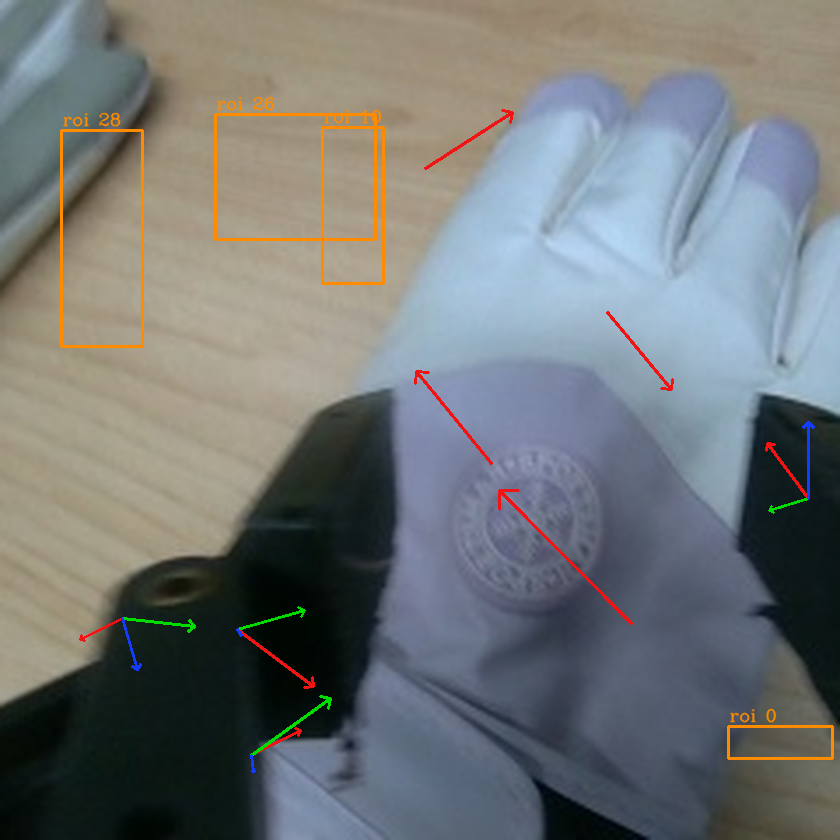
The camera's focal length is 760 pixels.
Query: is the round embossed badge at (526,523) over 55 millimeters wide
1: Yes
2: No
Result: 2: No
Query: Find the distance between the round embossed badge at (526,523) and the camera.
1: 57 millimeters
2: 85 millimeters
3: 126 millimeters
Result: 3: 126 millimeters
